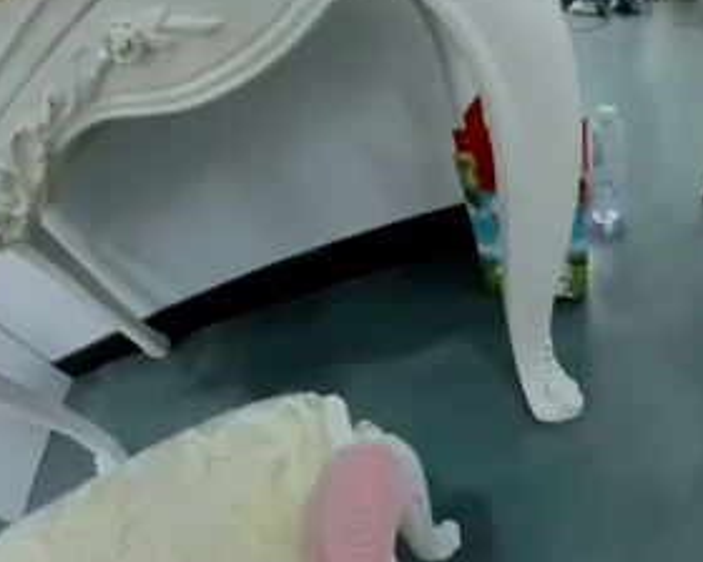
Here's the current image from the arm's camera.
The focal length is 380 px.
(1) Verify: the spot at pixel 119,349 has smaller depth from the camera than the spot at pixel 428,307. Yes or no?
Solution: No
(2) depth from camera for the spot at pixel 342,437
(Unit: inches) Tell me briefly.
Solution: Roughly 6.7 inches from the viewpoint.
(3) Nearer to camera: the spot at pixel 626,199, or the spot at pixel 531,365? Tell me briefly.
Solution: The nearer one is the spot at pixel 531,365.
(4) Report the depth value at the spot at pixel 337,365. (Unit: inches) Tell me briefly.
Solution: 29.1 inches, roughly.
